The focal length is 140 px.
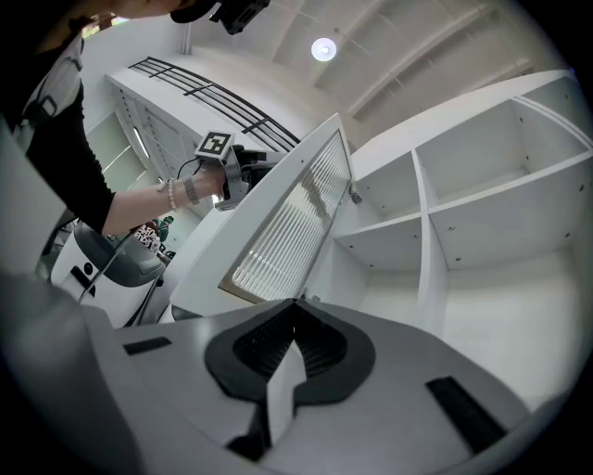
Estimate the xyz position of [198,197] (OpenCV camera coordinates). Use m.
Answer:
(-0.195, -0.073, 0.245)

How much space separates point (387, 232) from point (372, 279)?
0.271 meters

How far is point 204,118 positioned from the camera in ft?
4.691

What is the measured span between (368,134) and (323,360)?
16.150 feet

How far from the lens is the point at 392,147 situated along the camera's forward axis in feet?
3.178

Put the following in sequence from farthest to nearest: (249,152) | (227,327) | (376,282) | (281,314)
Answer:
(376,282) → (249,152) → (281,314) → (227,327)

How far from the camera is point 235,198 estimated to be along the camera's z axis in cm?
24.6

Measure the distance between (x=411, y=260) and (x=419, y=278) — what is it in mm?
82

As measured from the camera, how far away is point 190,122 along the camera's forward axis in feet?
4.408

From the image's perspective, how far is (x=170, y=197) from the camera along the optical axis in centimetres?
22.2

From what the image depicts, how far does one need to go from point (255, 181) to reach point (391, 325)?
30.0 cm

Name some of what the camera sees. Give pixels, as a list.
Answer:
- ribbed glass panel (291,222)

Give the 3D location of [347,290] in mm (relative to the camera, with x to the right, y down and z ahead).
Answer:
(177, 194, 436)

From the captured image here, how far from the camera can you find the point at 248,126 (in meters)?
1.929

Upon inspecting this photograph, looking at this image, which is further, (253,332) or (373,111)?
(373,111)

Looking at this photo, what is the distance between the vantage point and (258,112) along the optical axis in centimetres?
204.6

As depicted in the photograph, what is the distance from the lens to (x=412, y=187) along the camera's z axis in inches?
17.58

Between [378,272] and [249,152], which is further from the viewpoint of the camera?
[378,272]
